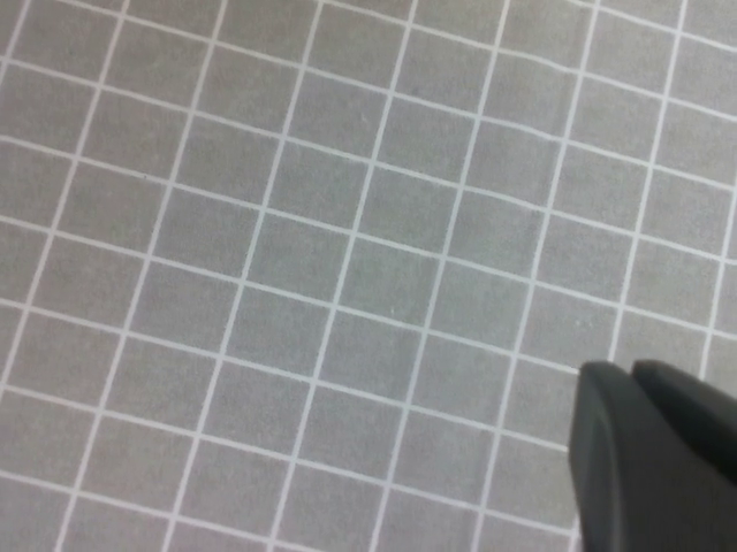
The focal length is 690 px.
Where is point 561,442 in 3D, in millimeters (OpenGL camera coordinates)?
(102, -80, -351)

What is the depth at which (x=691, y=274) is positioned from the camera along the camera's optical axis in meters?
0.369

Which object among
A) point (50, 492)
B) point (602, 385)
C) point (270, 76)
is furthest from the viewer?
point (270, 76)

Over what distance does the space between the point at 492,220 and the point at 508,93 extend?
70 millimetres

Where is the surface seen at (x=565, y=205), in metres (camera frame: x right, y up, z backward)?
(0.110, 0.042, -0.369)

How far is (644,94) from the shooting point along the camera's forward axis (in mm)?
381

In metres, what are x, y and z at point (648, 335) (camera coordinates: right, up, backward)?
(0.151, -0.027, -0.362)

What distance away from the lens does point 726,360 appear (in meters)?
0.364

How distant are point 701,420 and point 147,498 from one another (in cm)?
29.2

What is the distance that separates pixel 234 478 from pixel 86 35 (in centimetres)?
23.8

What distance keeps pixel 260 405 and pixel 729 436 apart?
27.3 cm

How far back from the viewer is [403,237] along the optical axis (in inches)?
14.15

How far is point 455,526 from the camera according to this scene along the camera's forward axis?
0.342 metres

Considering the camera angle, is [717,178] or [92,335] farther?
[717,178]

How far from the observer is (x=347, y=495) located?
1.114ft

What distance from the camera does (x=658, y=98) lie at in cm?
38.1

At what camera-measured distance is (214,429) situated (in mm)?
339

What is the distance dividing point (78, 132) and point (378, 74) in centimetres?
15.7

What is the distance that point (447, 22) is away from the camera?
377 mm

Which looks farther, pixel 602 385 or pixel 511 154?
pixel 511 154

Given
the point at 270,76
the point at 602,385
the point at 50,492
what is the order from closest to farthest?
the point at 602,385, the point at 50,492, the point at 270,76

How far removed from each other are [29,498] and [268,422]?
116mm
